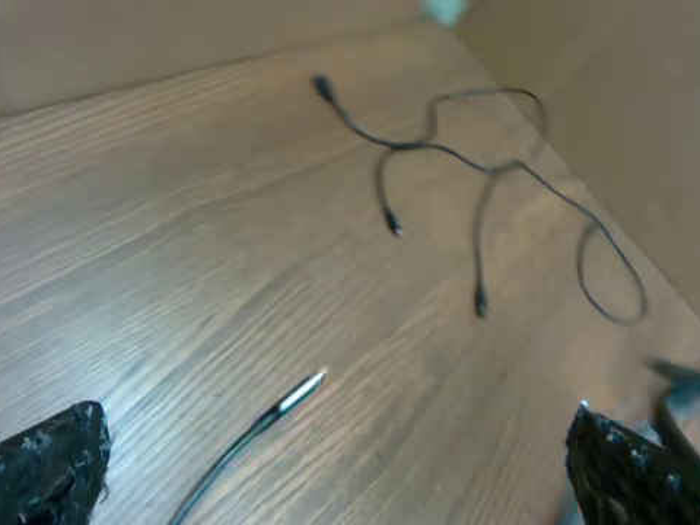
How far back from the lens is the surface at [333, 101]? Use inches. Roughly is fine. 25 in.
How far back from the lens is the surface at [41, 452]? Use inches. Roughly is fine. 3 in.
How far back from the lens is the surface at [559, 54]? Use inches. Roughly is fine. 31 in.
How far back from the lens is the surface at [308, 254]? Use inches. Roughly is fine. 20 in.
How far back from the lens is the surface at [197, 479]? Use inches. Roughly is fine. 14 in.
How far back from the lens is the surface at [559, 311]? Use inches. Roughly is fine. 26 in.
